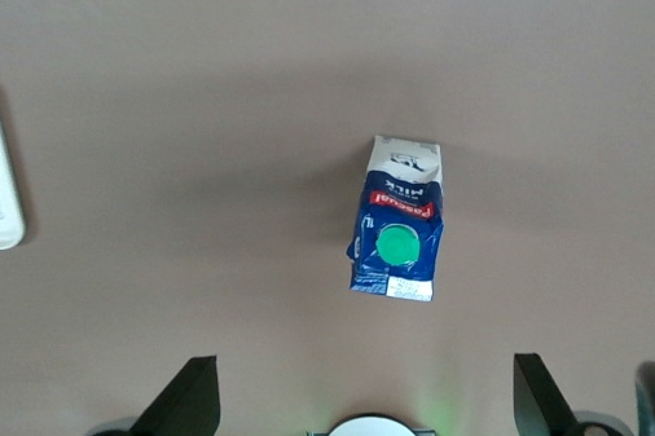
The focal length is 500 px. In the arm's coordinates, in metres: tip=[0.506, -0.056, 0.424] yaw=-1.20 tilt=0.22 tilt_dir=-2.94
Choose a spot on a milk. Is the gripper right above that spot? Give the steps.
Milk: pixel (399, 218)
Going straight down, the gripper lands at: (399, 111)
Gap right in the picture ~ 0.004 m
Gap up in the picture ~ -0.052 m
Picture right, in the arm's axes = (cos(yaw), sin(yaw)) = (cos(-1.20), sin(-1.20)) = (0.362, -0.932)
Picture up, in the arm's axes = (-sin(yaw), cos(yaw)) = (0.932, 0.362)
Move = gap right * picture right + gap up * picture up = 0.004 * (0.362, -0.932) + (-0.052) * (0.932, 0.362) = (-0.047, -0.023) m
Target = tip + move = (0.506, -0.056) + (-0.047, -0.023) = (0.459, -0.079) m
Distance to move = sqrt((-0.047)**2 + (-0.023)**2) = 0.052 m
Lined up (within 0.02 m)? 0.052 >= 0.02, so no
